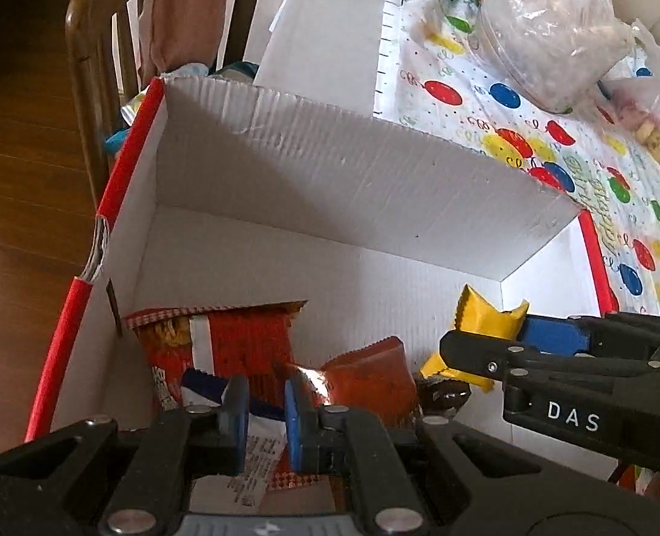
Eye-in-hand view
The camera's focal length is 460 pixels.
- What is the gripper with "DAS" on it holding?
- It seems to be holding a small yellow-wrapped packet.
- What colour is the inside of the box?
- White
- i need the depth for the red bag at <234, 334>
Round it.
- 22 centimeters
- Between the box at <332, 165> and the orange packet at <371, 374>, which is nearer the lens?
- the orange packet
- What depth would a depth sensor at the camera report for the chair at <101, 31>? Round it.
- 41 centimeters
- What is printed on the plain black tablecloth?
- It's white with colourful balloon-like spots, not plain black.
